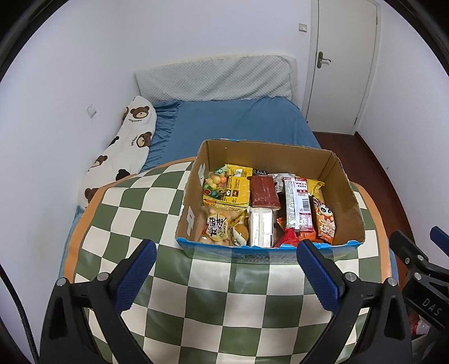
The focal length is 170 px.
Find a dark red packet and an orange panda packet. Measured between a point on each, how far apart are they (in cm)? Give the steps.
Dark red packet: pixel (264, 193), depth ≈ 36.9 cm
Orange panda packet: pixel (325, 221), depth ≈ 33.4 cm
Gap in the image plane ≈ 15.4 cm
Depth gap = 36.9 - 33.4 = 3.5 cm
Distance = sqrt(gap in the image plane^2 + depth gap^2) = sqrt(15.4^2 + 3.5^2) = 15.8 cm
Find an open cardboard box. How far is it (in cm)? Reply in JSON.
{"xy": [346, 202], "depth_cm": 31.5}
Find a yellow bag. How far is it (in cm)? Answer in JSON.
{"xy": [238, 188], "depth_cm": 39.1}
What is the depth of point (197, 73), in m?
1.330
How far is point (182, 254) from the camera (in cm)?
33.7
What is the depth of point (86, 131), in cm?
82.9
